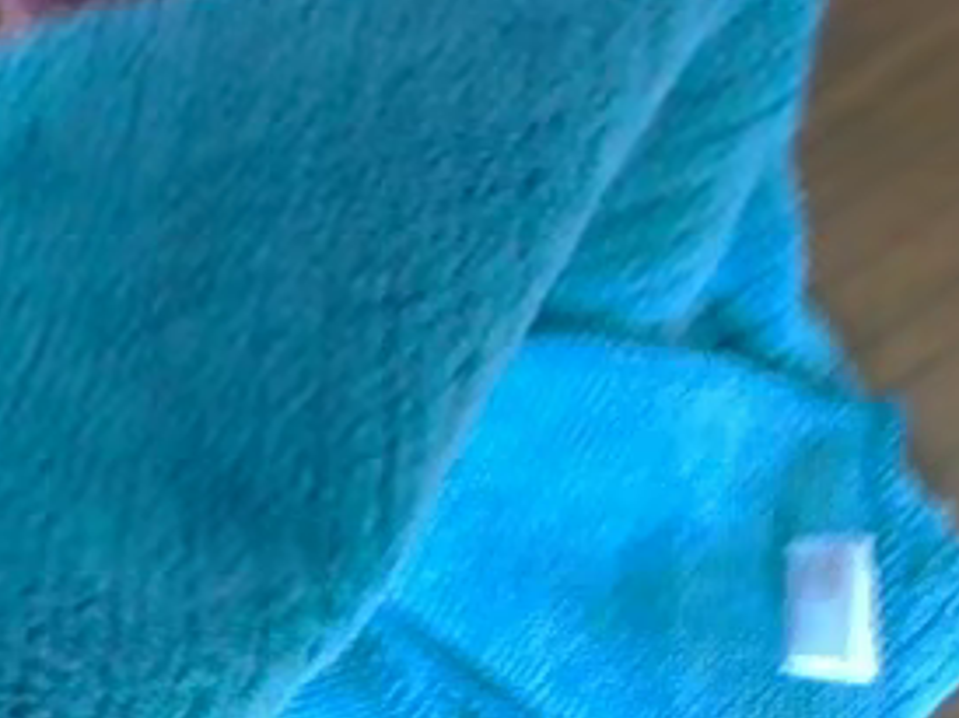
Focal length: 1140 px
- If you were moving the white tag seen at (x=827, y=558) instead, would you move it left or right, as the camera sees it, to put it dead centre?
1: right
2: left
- 2
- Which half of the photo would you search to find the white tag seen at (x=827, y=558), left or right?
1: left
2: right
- 2
